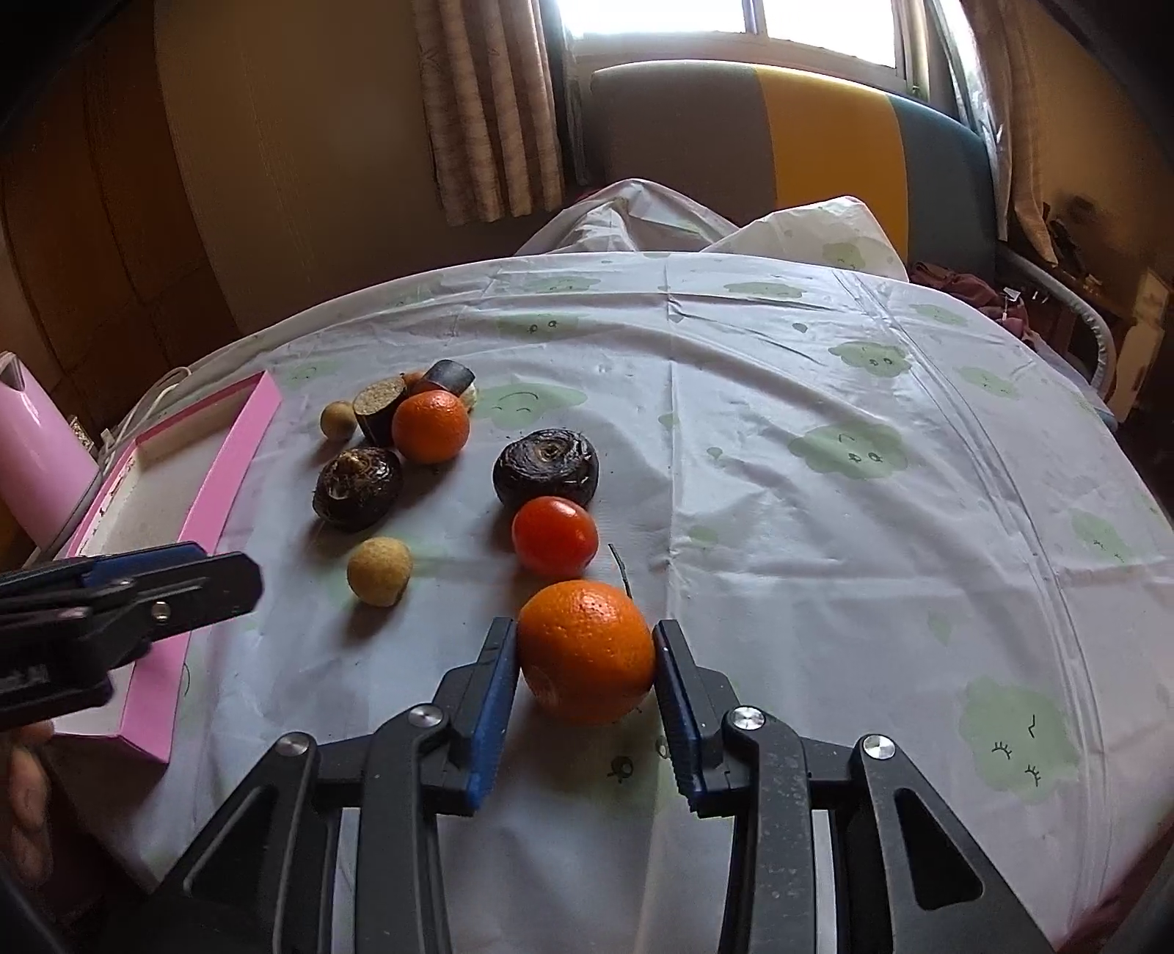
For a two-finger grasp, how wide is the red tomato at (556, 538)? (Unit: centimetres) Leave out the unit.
3.1
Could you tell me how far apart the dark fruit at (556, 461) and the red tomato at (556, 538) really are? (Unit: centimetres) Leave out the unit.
3.9
